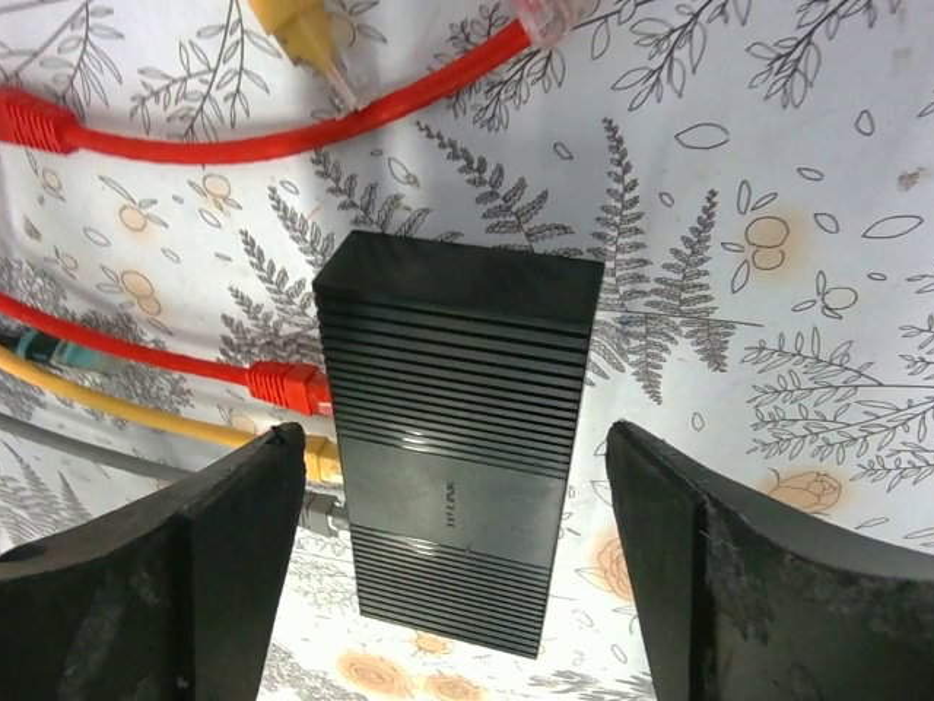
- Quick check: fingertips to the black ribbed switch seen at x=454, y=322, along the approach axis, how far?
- The along-axis distance from the fingertips to the black ribbed switch seen at x=454, y=322 works out to 1.6 cm.
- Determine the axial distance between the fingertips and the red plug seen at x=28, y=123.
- Projected onto the approach axis, the distance from the fingertips to the red plug seen at x=28, y=123 comes to 6.9 cm.
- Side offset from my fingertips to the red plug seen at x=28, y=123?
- Compared with the fingertips, the red plug seen at x=28, y=123 sits off to the side by 11.1 cm left.
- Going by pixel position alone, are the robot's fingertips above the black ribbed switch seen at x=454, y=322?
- No.
